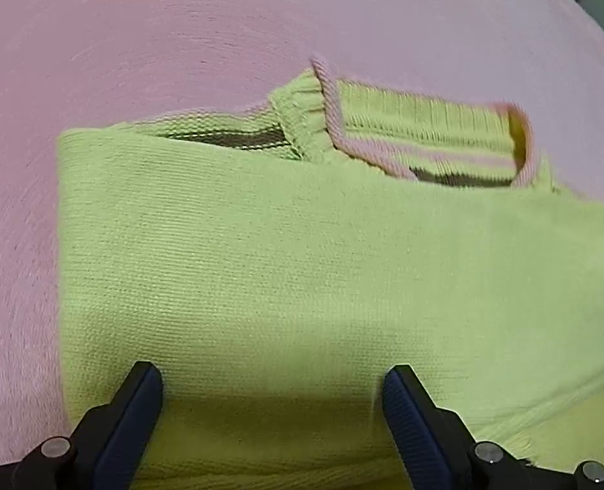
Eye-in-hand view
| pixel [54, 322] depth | 10.6 cm |
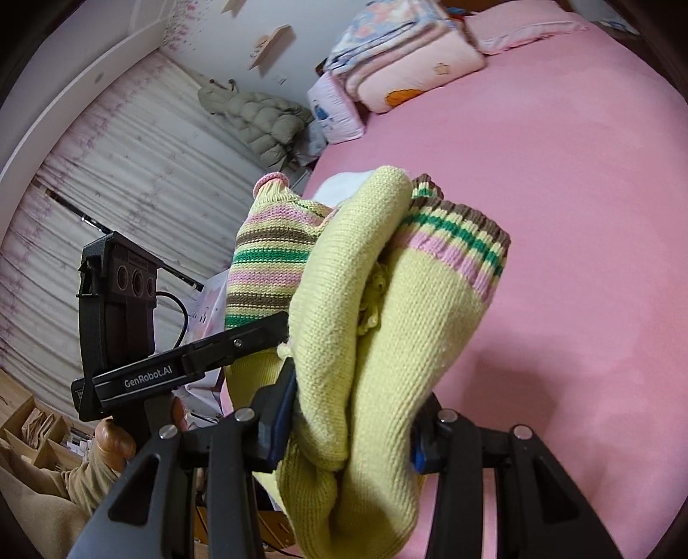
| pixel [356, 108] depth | 111.8 cm |
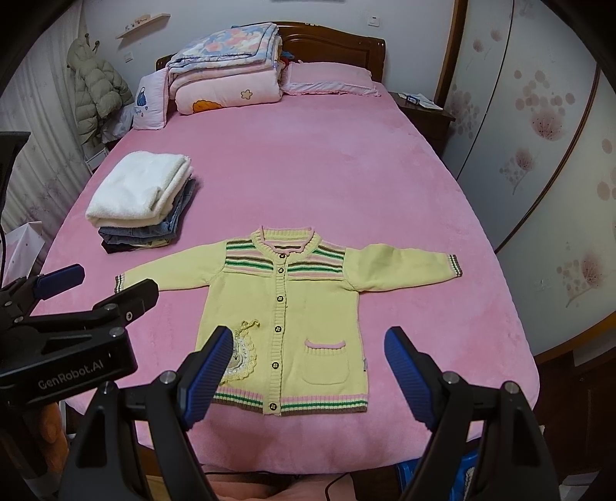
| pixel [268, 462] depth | 29.6 cm |
